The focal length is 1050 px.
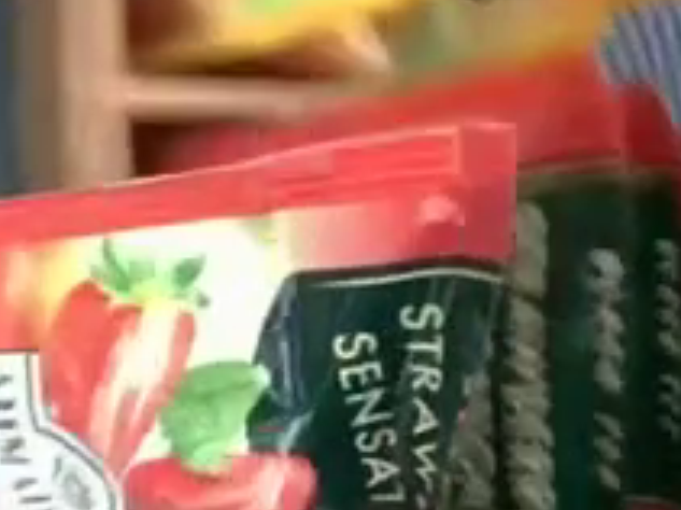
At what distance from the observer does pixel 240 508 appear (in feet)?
0.339

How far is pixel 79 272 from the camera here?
0.105 m

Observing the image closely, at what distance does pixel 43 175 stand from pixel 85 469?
81mm

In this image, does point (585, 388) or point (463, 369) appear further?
point (585, 388)

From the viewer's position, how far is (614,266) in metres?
0.128

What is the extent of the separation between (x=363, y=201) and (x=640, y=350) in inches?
1.81

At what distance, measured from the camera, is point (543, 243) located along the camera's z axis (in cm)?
12.9

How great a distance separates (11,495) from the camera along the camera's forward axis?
0.359 feet

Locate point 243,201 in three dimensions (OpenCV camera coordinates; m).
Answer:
(-0.009, -0.005, 0.102)

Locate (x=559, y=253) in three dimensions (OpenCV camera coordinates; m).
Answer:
(0.027, 0.000, 0.128)

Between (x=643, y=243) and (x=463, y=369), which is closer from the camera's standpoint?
(x=463, y=369)

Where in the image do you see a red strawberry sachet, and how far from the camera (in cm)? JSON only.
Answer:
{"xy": [198, 408], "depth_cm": 10.3}

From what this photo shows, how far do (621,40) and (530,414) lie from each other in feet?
0.427

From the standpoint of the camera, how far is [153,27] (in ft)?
0.475

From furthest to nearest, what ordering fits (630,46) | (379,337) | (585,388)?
(630,46), (585,388), (379,337)

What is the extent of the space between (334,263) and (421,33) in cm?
5.1

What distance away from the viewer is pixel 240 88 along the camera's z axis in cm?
14.2

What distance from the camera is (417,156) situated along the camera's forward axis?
100 millimetres
